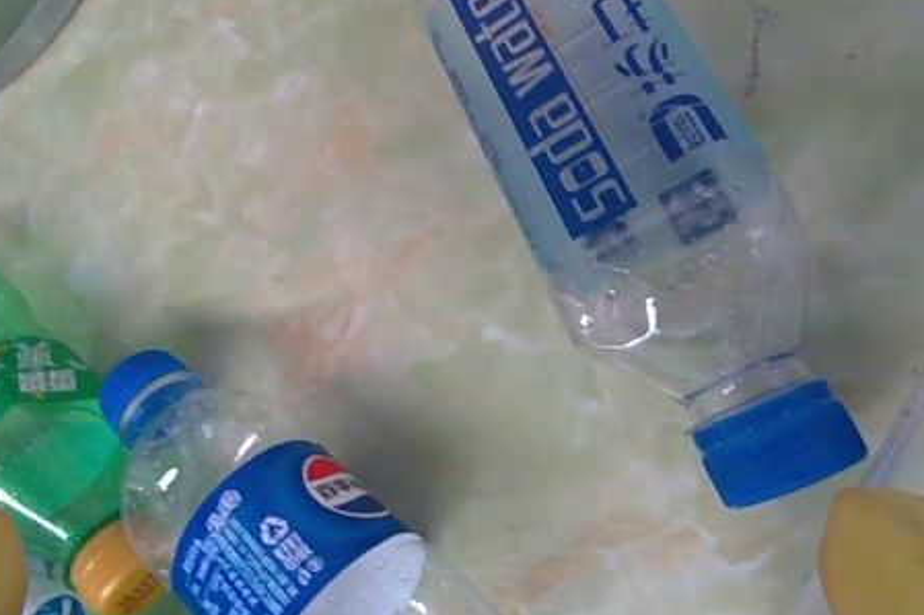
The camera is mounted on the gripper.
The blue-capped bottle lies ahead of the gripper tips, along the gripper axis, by 0.094 m.
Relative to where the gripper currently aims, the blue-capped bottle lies 0.046 m right and 0.009 m up.
